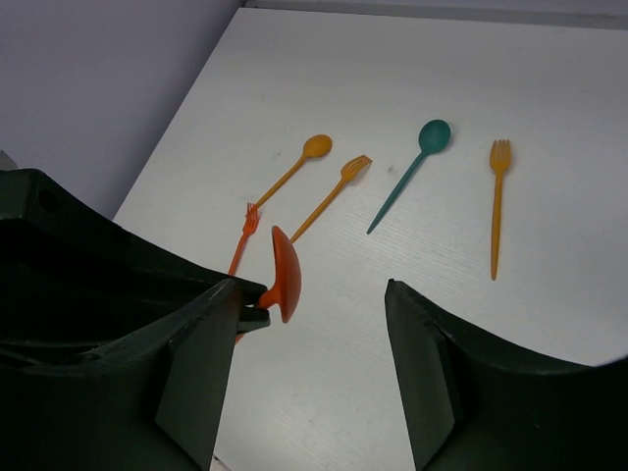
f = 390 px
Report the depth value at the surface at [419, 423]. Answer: ~9.9 centimeters.
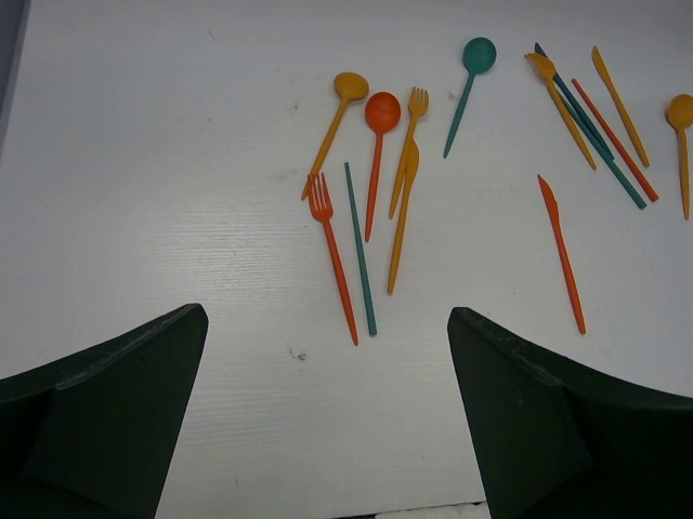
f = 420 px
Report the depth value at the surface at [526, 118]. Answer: ~51.4 centimeters.
